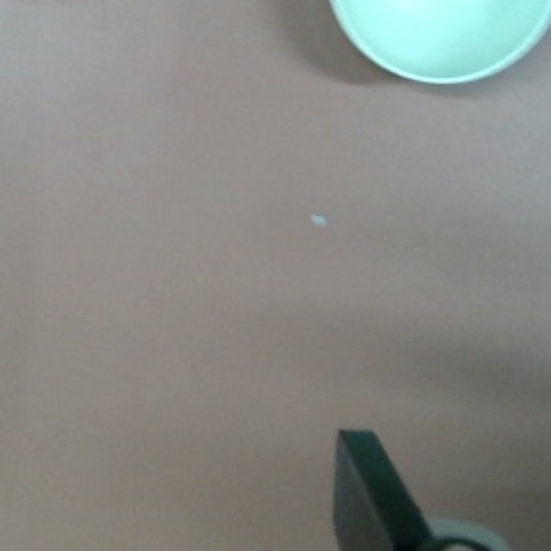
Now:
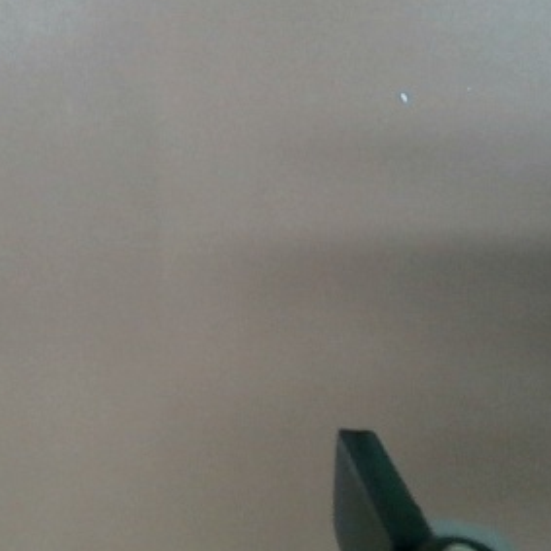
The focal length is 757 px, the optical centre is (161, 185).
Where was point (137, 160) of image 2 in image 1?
[11, 254]
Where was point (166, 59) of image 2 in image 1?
[55, 145]
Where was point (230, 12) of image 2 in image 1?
[131, 102]
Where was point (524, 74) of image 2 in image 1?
[457, 210]
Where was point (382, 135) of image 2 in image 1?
[290, 259]
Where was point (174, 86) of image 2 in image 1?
[61, 176]
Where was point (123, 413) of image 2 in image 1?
out of view
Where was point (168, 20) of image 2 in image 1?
[62, 103]
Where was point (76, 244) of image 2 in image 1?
out of view
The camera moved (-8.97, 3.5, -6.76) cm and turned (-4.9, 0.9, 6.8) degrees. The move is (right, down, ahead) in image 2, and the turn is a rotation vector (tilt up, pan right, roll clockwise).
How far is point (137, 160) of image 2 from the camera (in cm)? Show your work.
In image 1: (11, 254)
Lens distortion: small
Corrected for the turn = (11, 254) rotated by (4.9, -0.9, -6.8) degrees = (5, 207)
Parallax in x = 5 − 137 = -132 px
Pixels from centre = 5 − 161 = -156 px
Depth = (focal length × move right − pixels from centre × move ahead) ÷ parallax = (757 × (-8.97) − (-156) × (-6.76)) ÷ (-132) = (-6790.29 − 1054.56) ÷ (-132) = -7844.85 ÷ (-132) = 59.4 cm
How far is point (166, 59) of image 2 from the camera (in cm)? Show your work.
In image 1: (55, 145)
Lens distortion: small
Corrected for the turn = (55, 145) rotated by (4.9, -0.9, -6.8) degrees = (34, 93)
Parallax in x = 34 − 166 = -132 px
Pixels from centre = 34 − 161 = -127 px
Depth = (focal length × move right − pixels from centre × move ahead) ÷ parallax = (757 × (-8.97) − (-127) × (-6.76)) ÷ (-132) = (-6790.29 − 858.52) ÷ (-132) = -7648.81 ÷ (-132) = 57.9 cm
